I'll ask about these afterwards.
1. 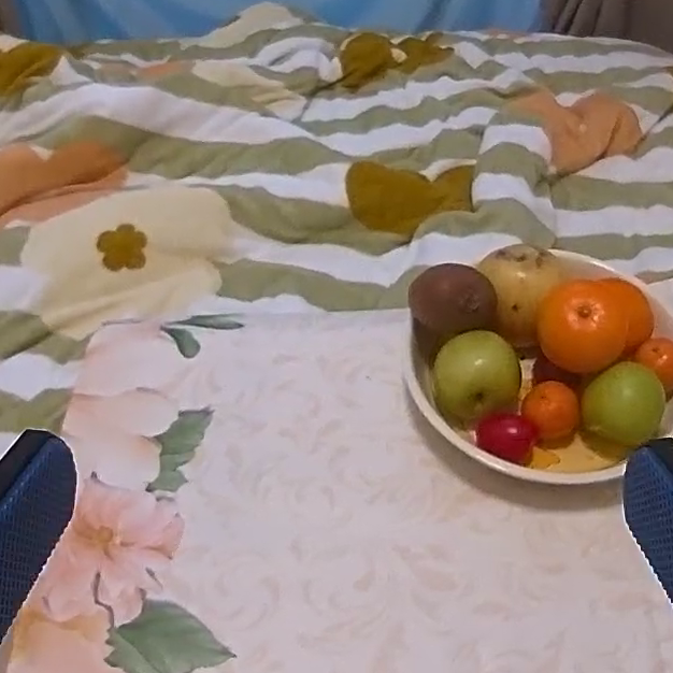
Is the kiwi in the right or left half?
Right

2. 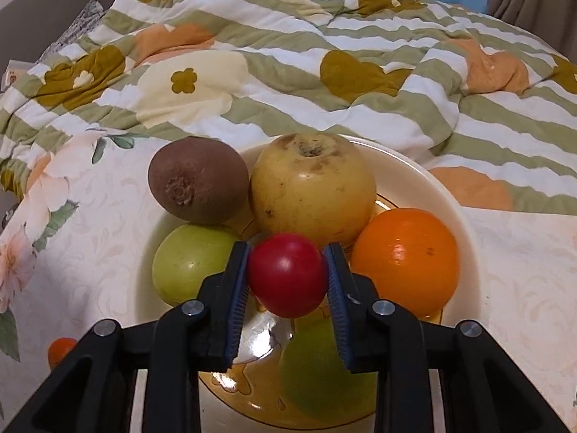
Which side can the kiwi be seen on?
Left

